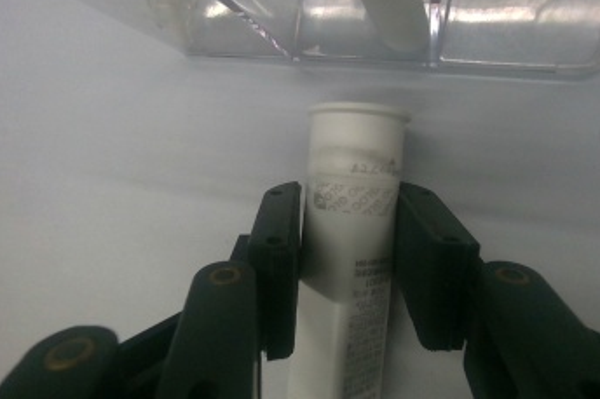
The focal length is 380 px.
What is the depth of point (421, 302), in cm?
7.3
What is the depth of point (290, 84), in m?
0.12
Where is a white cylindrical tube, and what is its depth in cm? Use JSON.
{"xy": [356, 140], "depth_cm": 7.8}
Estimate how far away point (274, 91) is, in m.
0.12
